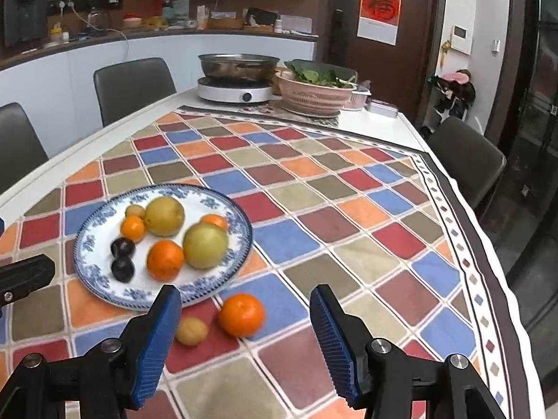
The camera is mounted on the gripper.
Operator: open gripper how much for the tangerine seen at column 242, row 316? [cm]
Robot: 4
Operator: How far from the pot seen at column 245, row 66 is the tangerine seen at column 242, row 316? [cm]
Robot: 72
